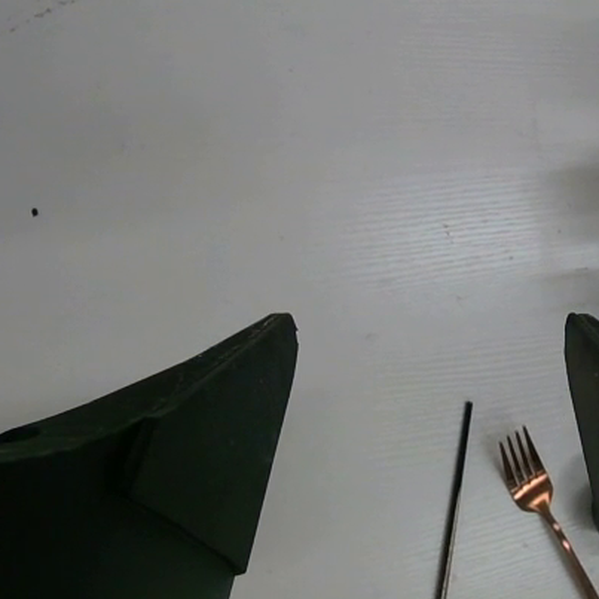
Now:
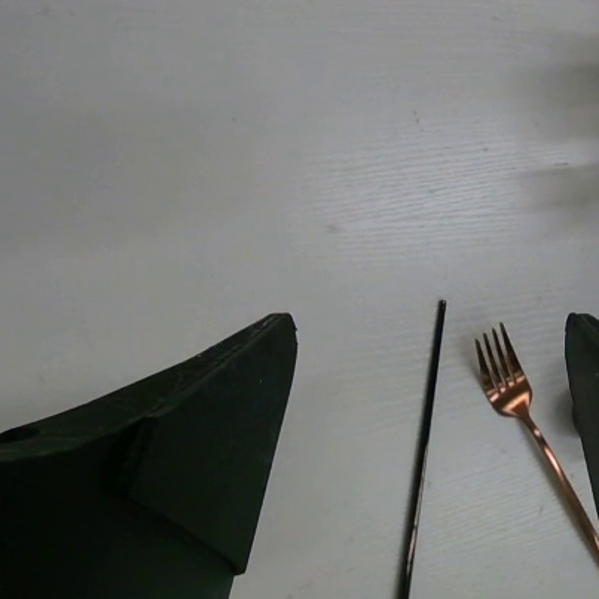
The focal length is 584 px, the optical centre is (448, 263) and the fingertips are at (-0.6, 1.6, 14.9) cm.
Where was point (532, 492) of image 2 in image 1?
[552, 586]
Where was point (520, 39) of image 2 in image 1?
[548, 147]
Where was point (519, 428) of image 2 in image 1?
[540, 524]
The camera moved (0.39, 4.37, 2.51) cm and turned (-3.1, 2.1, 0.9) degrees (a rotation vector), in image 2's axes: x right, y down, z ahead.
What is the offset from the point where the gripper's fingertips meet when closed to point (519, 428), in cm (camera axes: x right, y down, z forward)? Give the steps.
Match in image 1: (540, 524)
Lens distortion: small
Corrected for the turn = (540, 524) rotated by (3.1, -2.1, -0.9) degrees = (520, 484)
Parallax in y = 484 - 428 = 56 px
Pixels from centre = 484 - 263 = 221 px
Depth = (focal length * move down - pixels from centre * move ahead) / parallax = (584 * 4.37 - 221 * 2.51) / 56 = (2552.08 - 554.71) / 56 = 1997.37 / 56 = 35.7 cm
Right of the camera = (x - centre x) * depth / focal length = (519 - 448) * 35.7 / 584 = 4.3 cm
Down from the camera = (y - centre y) * depth / focal length = (428 - 263) * 35.7 / 584 = 10.1 cm
From the fingertips = (right, down, depth) - fingertips = (4.3, 10.1, 35.7) - (-0.6, 1.6, 14.9) = (4.9, 8.5, 20.8) cm
If I closed now, would that point be between the fingertips? no
